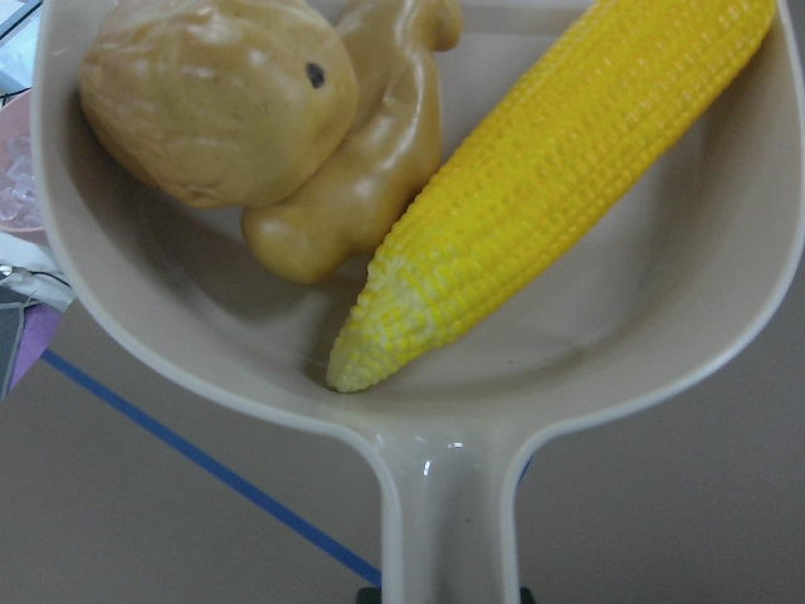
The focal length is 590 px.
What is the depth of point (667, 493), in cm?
40.5
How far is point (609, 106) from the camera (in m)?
0.168
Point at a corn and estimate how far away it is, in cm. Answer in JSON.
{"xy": [638, 68], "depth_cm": 17.1}
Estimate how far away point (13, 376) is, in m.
0.504
